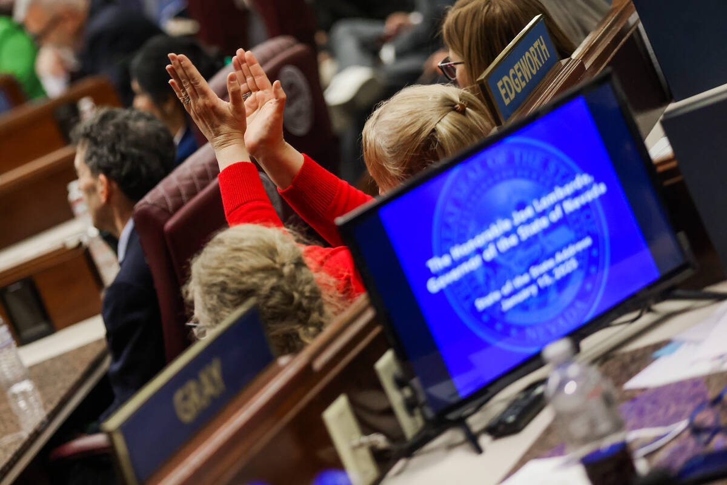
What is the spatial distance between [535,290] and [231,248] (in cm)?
46

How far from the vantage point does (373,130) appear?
3.23 meters

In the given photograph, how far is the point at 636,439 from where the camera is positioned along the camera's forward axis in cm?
202

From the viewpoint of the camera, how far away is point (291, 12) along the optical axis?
25.5ft

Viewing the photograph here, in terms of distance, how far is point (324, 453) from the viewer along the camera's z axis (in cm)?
199

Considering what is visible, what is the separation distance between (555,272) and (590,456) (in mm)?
450

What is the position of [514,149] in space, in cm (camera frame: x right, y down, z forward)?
(21, -13, 227)

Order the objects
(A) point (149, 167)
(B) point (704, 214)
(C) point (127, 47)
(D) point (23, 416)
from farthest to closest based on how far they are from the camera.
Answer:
(C) point (127, 47), (A) point (149, 167), (D) point (23, 416), (B) point (704, 214)

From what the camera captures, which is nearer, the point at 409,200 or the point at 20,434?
the point at 409,200

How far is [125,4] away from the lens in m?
11.7

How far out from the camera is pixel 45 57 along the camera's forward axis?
32.8 ft

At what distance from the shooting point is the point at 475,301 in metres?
2.17

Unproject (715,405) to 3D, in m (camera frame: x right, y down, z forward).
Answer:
(0.44, 0.20, 2.03)

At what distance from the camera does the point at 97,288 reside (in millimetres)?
5922

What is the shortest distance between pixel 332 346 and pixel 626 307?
21.0 inches

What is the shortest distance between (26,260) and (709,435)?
4.15m

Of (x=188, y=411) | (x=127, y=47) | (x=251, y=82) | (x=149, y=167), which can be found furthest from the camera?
(x=127, y=47)

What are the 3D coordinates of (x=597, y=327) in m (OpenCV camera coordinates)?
(0.34, 0.12, 2.38)

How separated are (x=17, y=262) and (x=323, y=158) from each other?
120 centimetres

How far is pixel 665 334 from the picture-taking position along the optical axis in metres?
2.55

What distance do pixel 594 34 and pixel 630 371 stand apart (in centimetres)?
157

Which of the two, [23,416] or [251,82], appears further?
[23,416]
